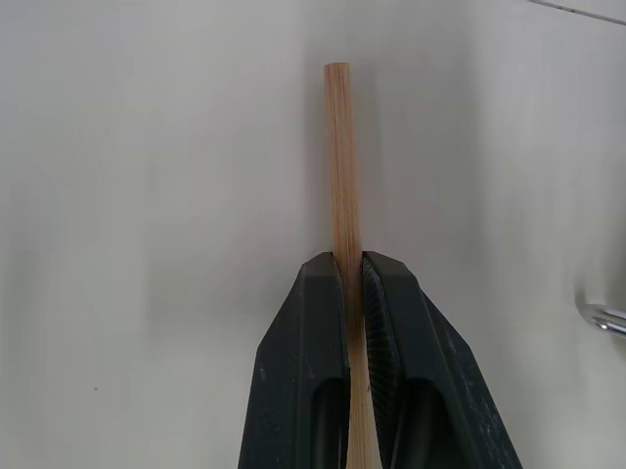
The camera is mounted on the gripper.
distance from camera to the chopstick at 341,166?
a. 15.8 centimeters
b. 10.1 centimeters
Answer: b. 10.1 centimeters
